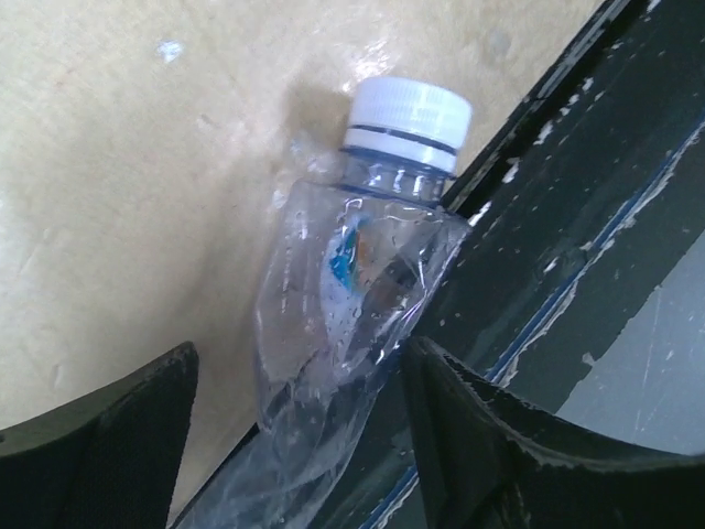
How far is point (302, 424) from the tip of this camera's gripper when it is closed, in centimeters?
2.4

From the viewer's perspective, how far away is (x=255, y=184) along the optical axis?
0.142 m

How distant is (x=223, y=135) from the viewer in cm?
13.4

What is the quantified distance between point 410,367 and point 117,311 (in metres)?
0.086

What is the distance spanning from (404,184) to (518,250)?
0.089m

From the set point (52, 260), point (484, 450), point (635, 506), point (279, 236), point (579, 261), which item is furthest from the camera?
point (579, 261)

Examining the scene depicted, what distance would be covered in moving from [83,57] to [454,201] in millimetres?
125

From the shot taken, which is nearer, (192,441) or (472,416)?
(472,416)

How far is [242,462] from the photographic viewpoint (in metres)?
0.160

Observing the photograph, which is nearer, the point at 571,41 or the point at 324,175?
the point at 324,175

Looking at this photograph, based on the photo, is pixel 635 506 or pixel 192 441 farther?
pixel 192 441

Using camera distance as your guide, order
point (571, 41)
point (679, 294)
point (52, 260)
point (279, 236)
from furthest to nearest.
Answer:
1. point (679, 294)
2. point (571, 41)
3. point (279, 236)
4. point (52, 260)

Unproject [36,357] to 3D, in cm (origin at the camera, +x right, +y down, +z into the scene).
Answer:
(-8.9, 2.6, 12.8)

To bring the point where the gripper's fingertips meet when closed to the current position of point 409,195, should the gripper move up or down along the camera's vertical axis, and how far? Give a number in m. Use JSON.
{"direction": "up", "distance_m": 0.043}

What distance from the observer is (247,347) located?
15.6 cm

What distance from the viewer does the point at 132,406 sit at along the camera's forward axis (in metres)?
0.091

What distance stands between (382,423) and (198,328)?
85mm

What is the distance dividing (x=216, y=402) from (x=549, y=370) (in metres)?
0.148

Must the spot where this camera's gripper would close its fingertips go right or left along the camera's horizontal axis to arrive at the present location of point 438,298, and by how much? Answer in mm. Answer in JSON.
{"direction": "right", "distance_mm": 47}

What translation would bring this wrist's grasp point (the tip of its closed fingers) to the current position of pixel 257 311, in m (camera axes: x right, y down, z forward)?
(-0.016, -0.010, 0.002)

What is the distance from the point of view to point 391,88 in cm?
11.9

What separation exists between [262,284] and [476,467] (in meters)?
0.087

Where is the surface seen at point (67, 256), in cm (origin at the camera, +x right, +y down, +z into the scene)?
(-7.7, -0.2, 12.4)

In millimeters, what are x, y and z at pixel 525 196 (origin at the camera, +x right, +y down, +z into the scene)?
(67, -26, 188)

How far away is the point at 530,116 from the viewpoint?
0.593 feet

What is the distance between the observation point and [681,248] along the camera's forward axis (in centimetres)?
23.6

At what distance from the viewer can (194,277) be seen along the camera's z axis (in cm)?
14.2
